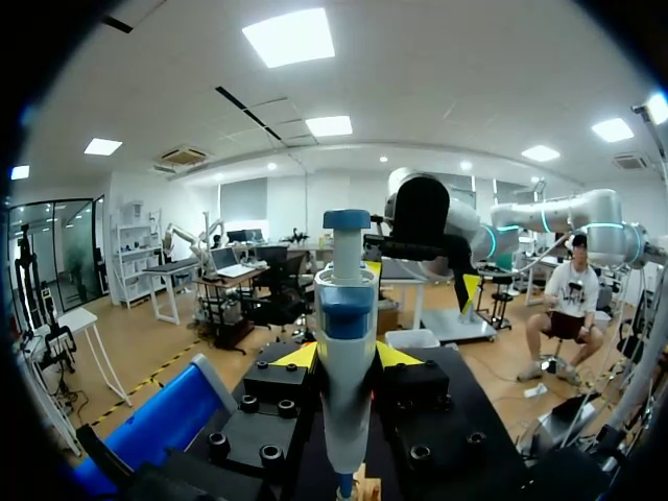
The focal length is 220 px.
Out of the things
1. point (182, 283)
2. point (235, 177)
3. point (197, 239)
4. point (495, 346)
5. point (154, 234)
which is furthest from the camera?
point (235, 177)

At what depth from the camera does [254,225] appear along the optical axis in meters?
5.485

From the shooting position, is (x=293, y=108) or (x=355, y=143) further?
(x=355, y=143)

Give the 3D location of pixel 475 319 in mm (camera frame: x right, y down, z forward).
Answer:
(1555, 700, 2252)

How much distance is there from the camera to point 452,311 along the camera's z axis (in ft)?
8.424

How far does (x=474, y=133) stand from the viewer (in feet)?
8.184

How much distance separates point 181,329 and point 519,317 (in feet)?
14.873

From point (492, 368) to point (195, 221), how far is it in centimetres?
647.1

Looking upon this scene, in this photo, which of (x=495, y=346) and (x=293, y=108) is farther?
(x=293, y=108)

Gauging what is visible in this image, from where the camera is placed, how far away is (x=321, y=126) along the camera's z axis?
265.1 centimetres

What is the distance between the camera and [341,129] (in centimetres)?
278.7

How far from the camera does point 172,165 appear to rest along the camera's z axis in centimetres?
309.2

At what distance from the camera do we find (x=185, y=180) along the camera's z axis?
13.182 feet

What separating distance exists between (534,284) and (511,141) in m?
2.913

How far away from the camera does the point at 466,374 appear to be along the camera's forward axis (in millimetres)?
535

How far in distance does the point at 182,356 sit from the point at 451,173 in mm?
6271

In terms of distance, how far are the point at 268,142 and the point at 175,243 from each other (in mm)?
3231

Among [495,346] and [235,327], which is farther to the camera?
[235,327]

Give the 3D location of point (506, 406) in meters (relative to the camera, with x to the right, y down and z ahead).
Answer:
(1.152, 1.035, 0.998)

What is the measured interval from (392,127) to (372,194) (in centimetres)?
232.6

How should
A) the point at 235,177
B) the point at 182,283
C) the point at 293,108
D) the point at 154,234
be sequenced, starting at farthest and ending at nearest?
the point at 235,177 → the point at 182,283 → the point at 154,234 → the point at 293,108

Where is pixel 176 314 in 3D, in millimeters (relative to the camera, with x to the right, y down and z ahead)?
(-2242, 715, 2278)

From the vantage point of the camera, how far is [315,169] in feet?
16.258
